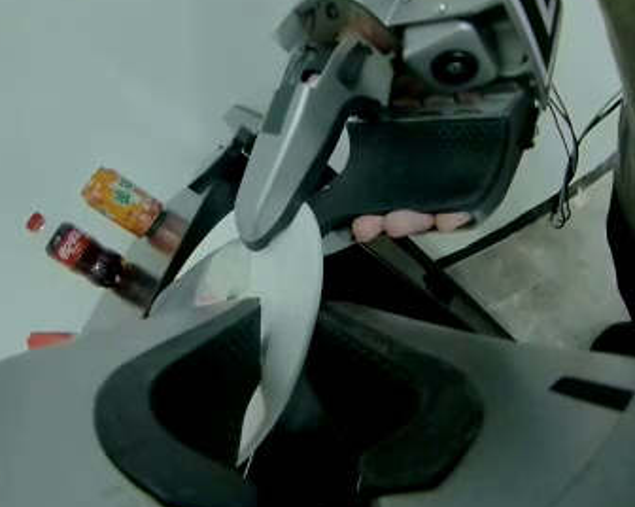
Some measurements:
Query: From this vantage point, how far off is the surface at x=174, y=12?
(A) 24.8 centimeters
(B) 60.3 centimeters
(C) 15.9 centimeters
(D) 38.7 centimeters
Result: (D) 38.7 centimeters
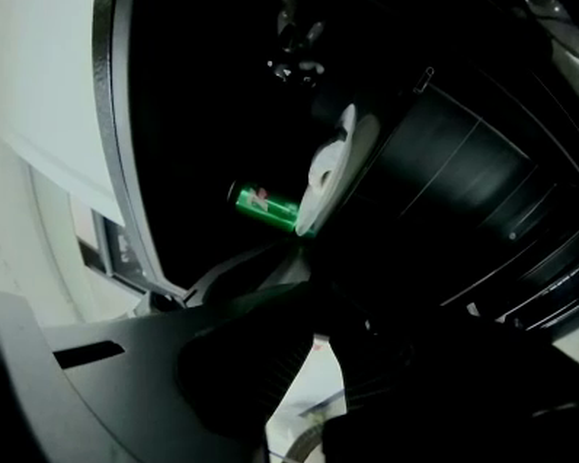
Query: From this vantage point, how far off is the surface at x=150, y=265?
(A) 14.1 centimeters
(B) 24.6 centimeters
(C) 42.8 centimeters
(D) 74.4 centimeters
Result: (B) 24.6 centimeters
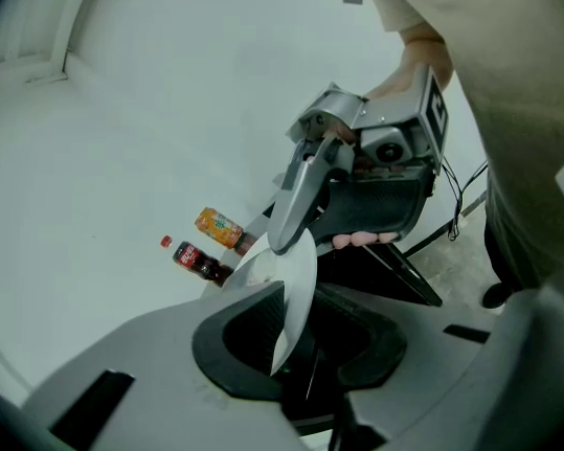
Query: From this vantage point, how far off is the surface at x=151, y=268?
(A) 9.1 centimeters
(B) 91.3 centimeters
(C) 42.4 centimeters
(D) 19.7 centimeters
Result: (C) 42.4 centimeters
